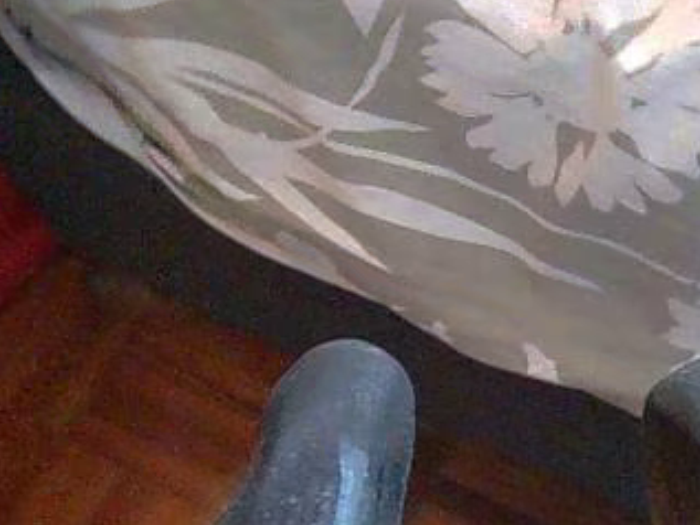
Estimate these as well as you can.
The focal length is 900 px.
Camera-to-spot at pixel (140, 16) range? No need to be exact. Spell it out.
three hundred sixty-nine millimetres

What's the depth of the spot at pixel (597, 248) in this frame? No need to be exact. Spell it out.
three hundred thirty millimetres

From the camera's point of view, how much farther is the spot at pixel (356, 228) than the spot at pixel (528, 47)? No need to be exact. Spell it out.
eighty-eight millimetres

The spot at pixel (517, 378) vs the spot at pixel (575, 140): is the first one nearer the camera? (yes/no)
no

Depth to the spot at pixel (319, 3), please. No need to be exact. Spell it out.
three hundred twenty millimetres

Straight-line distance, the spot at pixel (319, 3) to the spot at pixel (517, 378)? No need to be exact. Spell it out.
two hundred twenty-five millimetres

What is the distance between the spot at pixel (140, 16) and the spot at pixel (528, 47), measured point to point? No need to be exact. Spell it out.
one hundred sixty-one millimetres

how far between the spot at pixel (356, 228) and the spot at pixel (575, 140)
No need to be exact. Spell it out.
one hundred ten millimetres

